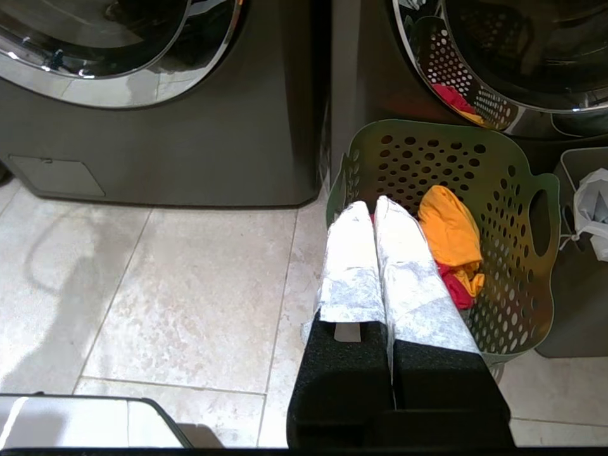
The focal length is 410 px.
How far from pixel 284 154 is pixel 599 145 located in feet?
1.787

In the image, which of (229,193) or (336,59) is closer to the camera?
(336,59)

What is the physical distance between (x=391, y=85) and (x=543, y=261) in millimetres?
336

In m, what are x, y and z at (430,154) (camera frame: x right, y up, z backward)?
(0.219, 0.126, -0.692)

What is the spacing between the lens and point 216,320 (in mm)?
813

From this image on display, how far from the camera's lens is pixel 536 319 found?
1.628ft

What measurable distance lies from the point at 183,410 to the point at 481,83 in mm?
720

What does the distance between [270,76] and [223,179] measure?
0.264 meters

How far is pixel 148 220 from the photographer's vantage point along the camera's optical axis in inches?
37.27

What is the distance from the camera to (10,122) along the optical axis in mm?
788

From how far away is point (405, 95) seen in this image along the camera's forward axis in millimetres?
631

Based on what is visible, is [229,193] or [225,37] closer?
[225,37]

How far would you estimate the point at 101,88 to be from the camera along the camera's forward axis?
2.300 feet

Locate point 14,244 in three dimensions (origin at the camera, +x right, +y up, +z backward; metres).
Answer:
(-0.620, -0.035, -0.938)

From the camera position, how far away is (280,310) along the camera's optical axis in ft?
2.677

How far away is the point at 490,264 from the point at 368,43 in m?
0.402

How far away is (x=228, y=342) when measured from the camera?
788 millimetres

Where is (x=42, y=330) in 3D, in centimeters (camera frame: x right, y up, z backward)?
(-49.6, -19.5, -82.4)

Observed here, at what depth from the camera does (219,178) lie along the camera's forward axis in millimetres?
858

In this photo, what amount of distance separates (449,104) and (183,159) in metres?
0.504

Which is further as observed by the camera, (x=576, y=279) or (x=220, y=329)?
(x=220, y=329)
